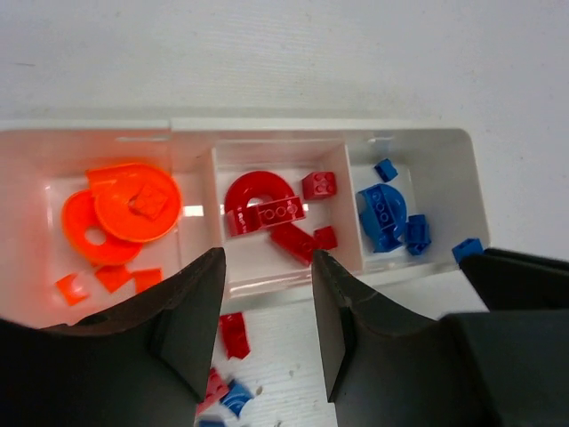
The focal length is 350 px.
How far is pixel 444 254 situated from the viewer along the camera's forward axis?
0.261 meters

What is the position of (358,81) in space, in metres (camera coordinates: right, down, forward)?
(0.060, -0.115, 0.289)

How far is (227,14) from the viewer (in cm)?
25.9

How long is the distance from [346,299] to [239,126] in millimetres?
124

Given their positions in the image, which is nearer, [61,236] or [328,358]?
[328,358]

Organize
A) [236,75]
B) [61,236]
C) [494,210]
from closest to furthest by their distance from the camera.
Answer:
[61,236], [236,75], [494,210]

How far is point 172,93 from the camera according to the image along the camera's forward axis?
0.781ft

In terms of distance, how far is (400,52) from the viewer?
1.012 ft

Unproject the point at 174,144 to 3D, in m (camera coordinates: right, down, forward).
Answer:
(-0.061, -0.040, 0.188)

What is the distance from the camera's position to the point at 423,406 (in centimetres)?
4.4

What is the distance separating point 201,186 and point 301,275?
9.2cm

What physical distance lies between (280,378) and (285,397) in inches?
0.52

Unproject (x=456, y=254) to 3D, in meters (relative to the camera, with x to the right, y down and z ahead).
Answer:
(0.098, 0.021, 0.200)

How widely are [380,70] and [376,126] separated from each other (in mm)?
113

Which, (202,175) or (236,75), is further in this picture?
(236,75)

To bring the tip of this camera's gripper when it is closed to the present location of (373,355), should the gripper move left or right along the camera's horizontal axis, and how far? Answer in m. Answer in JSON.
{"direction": "right", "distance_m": 0.019}

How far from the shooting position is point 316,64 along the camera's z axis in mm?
278

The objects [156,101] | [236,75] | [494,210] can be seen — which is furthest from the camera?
[494,210]

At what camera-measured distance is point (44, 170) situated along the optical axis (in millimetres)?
189

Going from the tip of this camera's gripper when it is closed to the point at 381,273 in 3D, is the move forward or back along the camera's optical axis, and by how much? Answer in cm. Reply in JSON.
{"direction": "forward", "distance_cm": 4.9}

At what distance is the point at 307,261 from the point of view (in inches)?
9.11

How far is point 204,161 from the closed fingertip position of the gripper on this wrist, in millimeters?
92

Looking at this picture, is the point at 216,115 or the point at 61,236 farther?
the point at 216,115

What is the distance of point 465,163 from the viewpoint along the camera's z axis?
24.2cm

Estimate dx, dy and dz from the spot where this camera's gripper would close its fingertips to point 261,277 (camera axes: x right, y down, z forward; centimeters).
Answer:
(-1.1, 2.4, 8.7)

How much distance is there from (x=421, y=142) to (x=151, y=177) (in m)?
0.189

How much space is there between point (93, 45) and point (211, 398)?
23.8 cm
